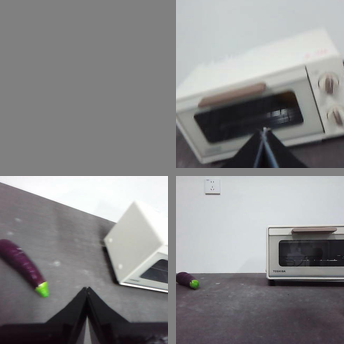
Find which of the surface at x=293, y=38 and the surface at x=297, y=112 lies farther from the camera.
The surface at x=293, y=38.
Which is closer to the camera if you compare the surface at x=333, y=78 and the surface at x=224, y=156?
The surface at x=333, y=78.
What's the distance to the surface at x=254, y=127 from the camera position?
~19.9 inches.
Need depth of the surface at x=242, y=103 from the camera.
~18.9 inches.
What is the depth value of the surface at x=275, y=56?
~20.1 inches.
Please compute the straight-line distance between the surface at x=293, y=38 and the surface at x=333, y=78.
~7.8 inches.
